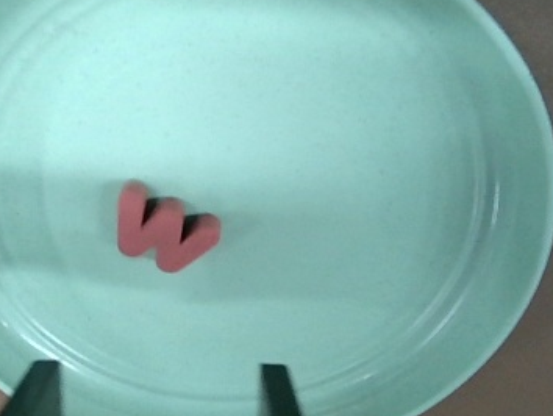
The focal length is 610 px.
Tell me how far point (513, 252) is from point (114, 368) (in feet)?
0.485

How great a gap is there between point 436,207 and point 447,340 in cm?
4.8

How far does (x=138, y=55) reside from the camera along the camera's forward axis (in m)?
0.175

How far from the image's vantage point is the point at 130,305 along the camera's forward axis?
220 mm

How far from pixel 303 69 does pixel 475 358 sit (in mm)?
113

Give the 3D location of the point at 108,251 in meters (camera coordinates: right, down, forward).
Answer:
(-0.059, 0.015, 0.208)

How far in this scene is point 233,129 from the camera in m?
0.190

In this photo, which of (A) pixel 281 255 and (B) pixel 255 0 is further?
(A) pixel 281 255

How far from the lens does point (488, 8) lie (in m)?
0.182

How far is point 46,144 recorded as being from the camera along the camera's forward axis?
0.609 ft

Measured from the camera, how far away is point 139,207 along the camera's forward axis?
0.638ft

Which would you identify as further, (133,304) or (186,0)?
(133,304)

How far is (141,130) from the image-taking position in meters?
0.187

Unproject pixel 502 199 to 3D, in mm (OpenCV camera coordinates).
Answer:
(70, -3, 200)

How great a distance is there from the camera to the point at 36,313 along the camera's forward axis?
214 millimetres

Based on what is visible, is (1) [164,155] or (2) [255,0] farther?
(1) [164,155]

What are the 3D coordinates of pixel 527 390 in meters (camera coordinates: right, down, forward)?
(0.102, 0.075, 0.266)

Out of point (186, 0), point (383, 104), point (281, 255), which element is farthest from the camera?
point (281, 255)

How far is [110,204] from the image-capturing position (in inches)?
7.85

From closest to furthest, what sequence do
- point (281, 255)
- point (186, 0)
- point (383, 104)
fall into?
point (186, 0) < point (383, 104) < point (281, 255)

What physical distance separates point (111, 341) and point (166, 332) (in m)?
0.022

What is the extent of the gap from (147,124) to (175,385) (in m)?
0.110

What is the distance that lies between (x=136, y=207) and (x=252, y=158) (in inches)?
1.61
